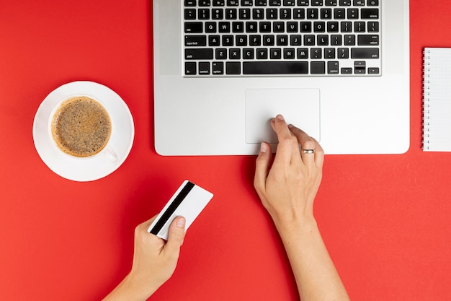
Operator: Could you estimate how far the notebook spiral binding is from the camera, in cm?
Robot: ~69.8 cm
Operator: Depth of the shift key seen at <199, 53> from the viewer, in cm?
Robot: ~66.1 cm
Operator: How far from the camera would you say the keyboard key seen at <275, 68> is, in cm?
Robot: ~66.8 cm
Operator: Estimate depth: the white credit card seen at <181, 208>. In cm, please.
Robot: ~63.3 cm
